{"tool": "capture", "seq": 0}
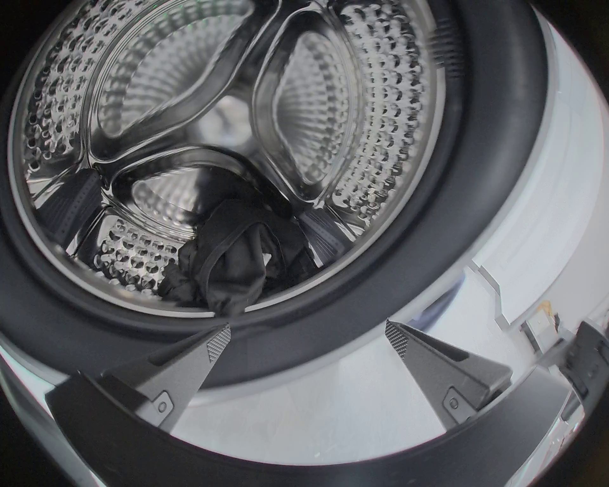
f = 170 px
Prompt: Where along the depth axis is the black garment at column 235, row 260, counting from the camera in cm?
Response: 18.2

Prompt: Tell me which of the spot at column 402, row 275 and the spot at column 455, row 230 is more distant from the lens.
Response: spot at column 402, row 275

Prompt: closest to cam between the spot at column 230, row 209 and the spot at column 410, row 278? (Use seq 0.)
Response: spot at column 410, row 278

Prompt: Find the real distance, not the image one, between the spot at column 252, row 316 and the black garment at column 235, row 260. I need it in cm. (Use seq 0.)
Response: 6.6

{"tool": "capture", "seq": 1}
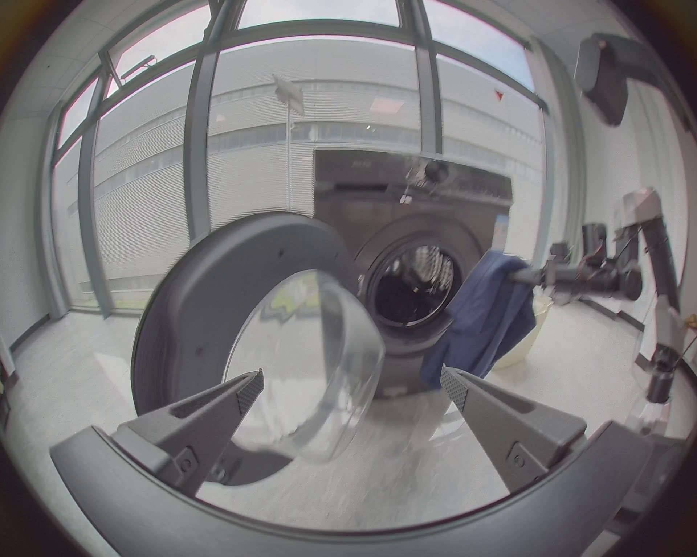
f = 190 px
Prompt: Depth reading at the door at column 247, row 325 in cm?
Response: 17.9

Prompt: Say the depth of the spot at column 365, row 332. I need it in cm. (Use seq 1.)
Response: 34.7

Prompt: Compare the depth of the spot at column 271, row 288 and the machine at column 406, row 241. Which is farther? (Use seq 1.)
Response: machine at column 406, row 241

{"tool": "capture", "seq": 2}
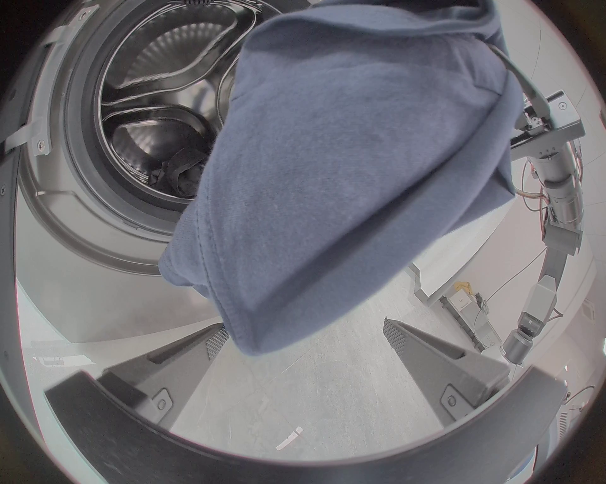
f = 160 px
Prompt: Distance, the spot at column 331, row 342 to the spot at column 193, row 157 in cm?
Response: 68.5

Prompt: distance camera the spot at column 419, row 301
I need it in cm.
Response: 142.7

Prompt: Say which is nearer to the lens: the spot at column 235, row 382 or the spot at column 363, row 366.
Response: spot at column 235, row 382

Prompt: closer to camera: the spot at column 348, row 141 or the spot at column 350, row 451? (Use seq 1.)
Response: spot at column 348, row 141

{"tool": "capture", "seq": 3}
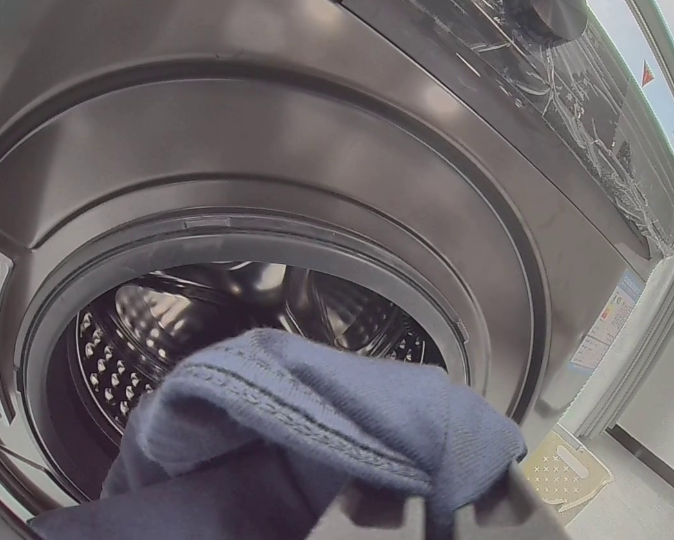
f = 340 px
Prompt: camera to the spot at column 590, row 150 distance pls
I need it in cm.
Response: 16.3

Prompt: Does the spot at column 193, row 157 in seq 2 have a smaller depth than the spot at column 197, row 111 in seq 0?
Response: nope

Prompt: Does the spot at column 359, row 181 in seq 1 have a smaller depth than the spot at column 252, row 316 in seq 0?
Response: nope

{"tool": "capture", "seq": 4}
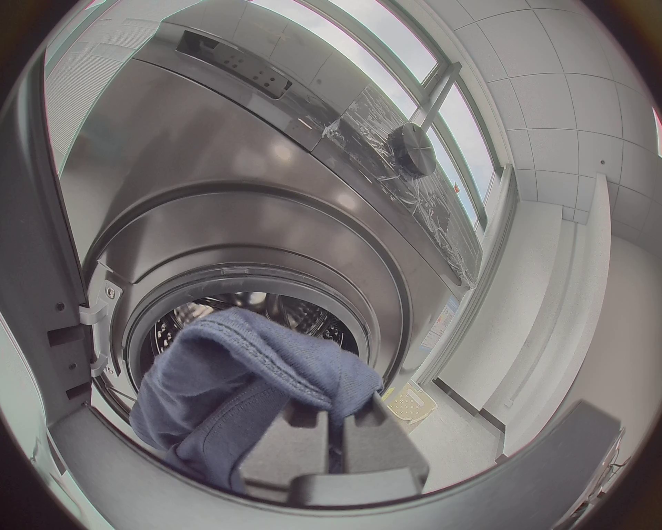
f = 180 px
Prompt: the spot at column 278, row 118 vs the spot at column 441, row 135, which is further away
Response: spot at column 441, row 135

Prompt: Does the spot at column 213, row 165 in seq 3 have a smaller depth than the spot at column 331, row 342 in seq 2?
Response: yep

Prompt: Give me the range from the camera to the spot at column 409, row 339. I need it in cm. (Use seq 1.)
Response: 56.6

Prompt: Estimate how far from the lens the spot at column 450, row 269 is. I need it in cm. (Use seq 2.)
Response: 131.9

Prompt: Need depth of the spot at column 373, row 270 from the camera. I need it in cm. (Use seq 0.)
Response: 15.3

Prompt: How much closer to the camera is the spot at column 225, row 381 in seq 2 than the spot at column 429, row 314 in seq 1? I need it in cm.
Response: 35.1

